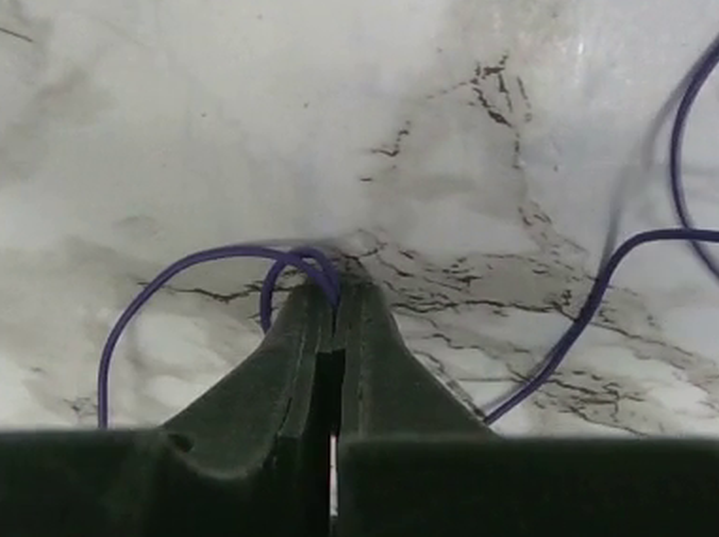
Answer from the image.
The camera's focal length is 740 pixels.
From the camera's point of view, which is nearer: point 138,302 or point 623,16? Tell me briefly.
Going with point 623,16.
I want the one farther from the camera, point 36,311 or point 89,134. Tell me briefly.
Point 36,311, I'd say.
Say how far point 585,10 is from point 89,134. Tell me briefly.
8.7 cm
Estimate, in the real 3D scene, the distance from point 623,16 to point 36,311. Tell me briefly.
Roughly 12.7 cm in a straight line.
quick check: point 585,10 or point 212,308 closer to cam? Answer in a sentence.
Point 585,10 is in front.
